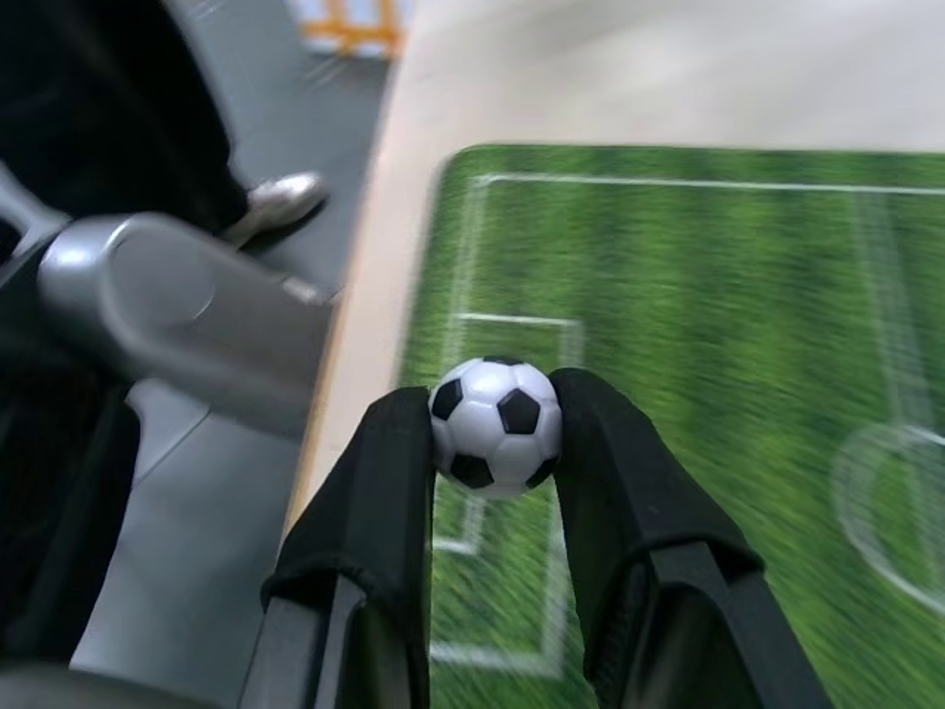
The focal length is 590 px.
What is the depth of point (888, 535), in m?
0.116
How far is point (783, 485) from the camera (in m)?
0.122
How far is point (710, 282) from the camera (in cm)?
14.6
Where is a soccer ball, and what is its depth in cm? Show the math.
Pixel: (498, 423)
Endpoints: (496, 361), (496, 497)
Apparent size = 497 - 361 = 136 px
Real size ≈ 2.0 cm
Distance = focal length · real size / apparent size = 590 · 2.0 / 136 = 8.7 cm
